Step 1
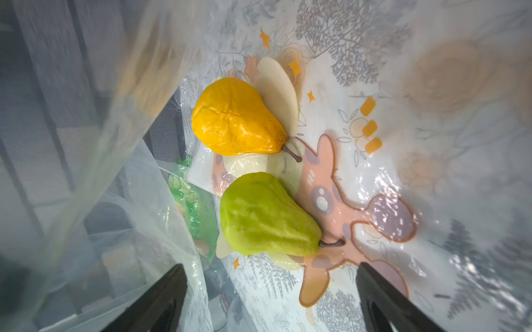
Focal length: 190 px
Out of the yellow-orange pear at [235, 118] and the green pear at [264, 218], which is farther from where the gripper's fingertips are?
The yellow-orange pear
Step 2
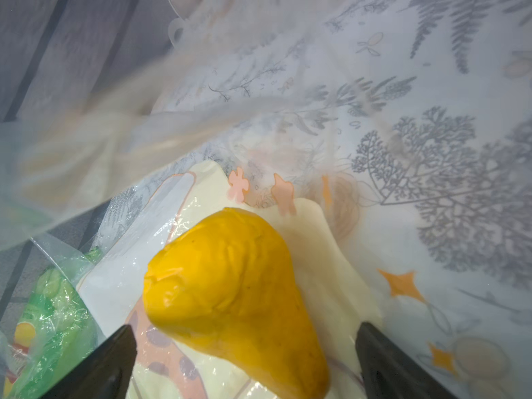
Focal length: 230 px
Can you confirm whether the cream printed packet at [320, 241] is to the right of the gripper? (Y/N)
Y
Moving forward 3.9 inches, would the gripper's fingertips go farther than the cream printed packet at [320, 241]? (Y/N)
Y
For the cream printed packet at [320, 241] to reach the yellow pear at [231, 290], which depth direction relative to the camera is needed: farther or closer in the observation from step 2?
Closer
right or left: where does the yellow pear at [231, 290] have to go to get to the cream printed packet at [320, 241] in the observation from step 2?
Right
